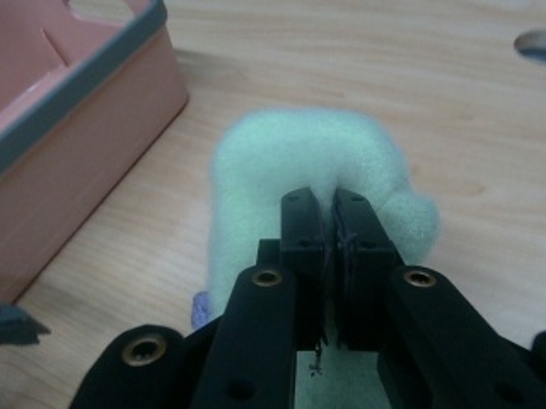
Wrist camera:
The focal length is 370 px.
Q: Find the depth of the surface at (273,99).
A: roughly 12.2 in
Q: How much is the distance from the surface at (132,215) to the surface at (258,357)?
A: roughly 9.1 in
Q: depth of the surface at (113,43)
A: roughly 9.1 in
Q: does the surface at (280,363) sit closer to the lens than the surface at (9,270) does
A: yes
